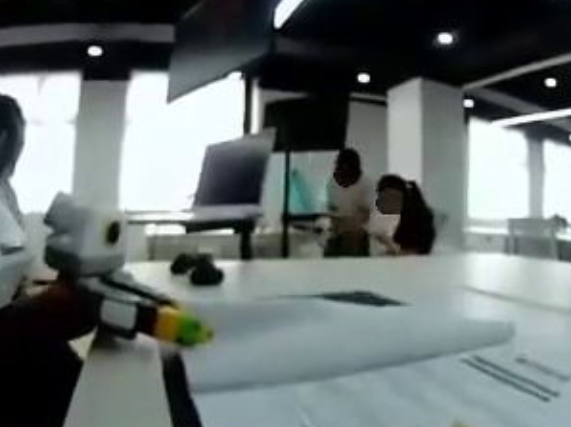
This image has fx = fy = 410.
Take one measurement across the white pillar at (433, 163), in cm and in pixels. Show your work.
Physical size ~ 97.5 cm
Opposite edges: (389, 163), (466, 163)
Size in pixels = 466 - 389 = 77 px
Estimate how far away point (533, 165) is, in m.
5.913
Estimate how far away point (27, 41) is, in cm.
296.1
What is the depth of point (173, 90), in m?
1.305
